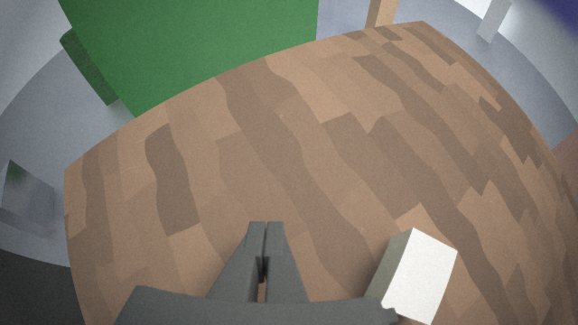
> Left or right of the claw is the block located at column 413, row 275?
Right.
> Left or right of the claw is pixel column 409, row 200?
Right.
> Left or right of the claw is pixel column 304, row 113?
Right.
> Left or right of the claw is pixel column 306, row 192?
Right.
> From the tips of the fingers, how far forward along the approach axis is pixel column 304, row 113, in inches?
That'd be 3.0 inches.
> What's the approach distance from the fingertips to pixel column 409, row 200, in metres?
I'd say 0.024 metres.
